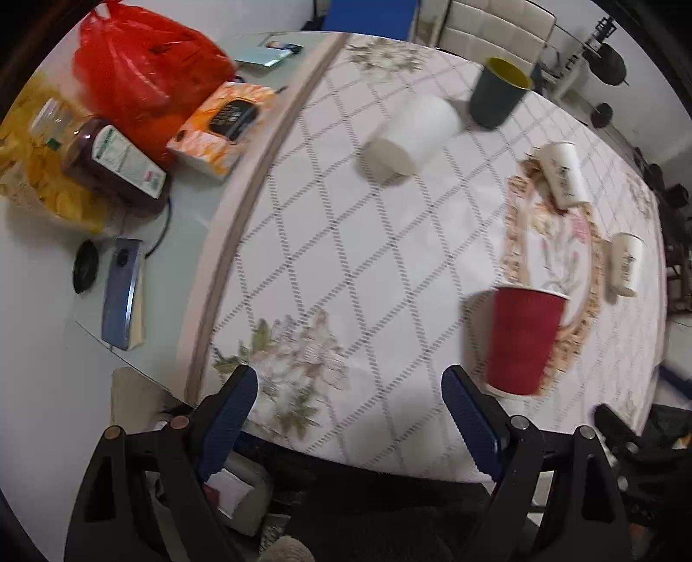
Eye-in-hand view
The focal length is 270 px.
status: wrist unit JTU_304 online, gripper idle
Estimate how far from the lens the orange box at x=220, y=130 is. 25.6 cm.
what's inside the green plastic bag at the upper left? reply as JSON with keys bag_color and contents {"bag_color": "red, not green", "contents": "can't tell from this view"}
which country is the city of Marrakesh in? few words Morocco
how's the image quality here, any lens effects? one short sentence It's a bit soft, with wide-angle distortion and dark corners.
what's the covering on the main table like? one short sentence It's a pale covering with a diamond lattice and floral print.
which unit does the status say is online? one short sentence The unit online is JTU_304.
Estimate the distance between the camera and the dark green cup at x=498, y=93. 23.6 cm.
